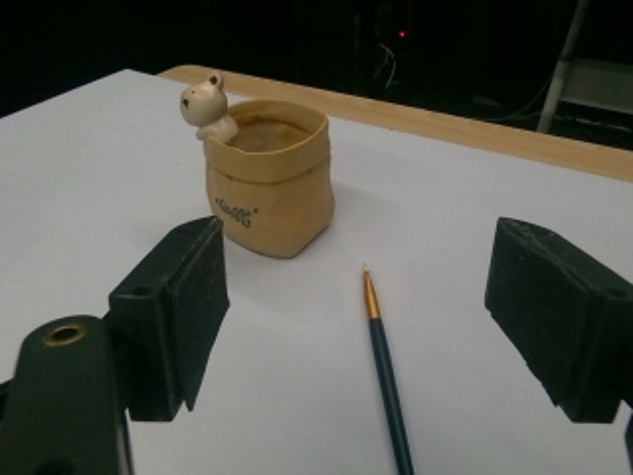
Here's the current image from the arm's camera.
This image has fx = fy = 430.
Which one is more distant from the lens: the paintbrush at (384, 373) or the surface at (327, 70)?
(1) the surface at (327, 70)
(2) the paintbrush at (384, 373)
1

Looking at this photo, is the pot at (271, 190) or the surface at (487, 379) farther from where the picture was taken?
(1) the surface at (487, 379)
(2) the pot at (271, 190)
2

is the surface at (610, 454) nearer to camera compared to the surface at (343, 329)
(1) No
(2) Yes
2

The surface at (36, 139) closer than 23 cm to the lens?
(1) No
(2) Yes
1

